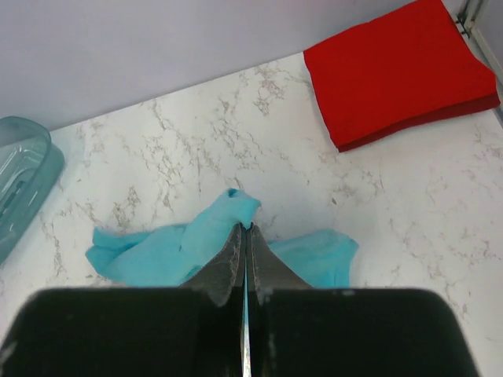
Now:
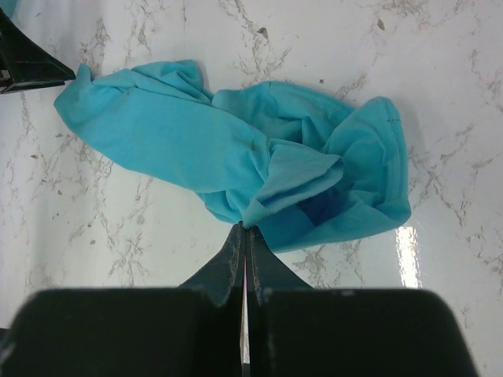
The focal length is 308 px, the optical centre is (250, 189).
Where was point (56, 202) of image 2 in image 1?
hidden
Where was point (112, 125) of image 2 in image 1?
[144, 269]
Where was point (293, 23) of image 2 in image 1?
[277, 198]
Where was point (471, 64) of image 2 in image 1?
[391, 226]
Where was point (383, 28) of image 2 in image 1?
[335, 203]
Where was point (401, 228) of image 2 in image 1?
hidden
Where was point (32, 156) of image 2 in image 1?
hidden
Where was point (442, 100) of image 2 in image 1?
[378, 249]
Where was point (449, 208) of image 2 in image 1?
hidden
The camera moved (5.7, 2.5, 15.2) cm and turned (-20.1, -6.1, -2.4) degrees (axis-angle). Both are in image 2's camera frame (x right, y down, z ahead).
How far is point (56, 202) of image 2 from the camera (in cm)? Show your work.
Same point in image 1: hidden, so can't triangulate
Estimated depth: about 47.6 cm
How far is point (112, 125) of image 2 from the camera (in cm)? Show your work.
Same point in image 1: (144, 269)
Lens distortion: small
Without the rotation = (144, 269) rotated by (20.1, 6.1, 2.4) degrees = (181, 155)
Disparity in x = 181 - 112 = 69 px
Pixels from centre = 181 - 250 = -69 px
Depth = (focal length * move right - pixels from centre * move ahead) / disparity = (308 * 5.7 - (-69) * 15.2) / 69 = (1755.6 - (-1048.8)) / 69 = 2804.4 / 69 = 40.6 cm
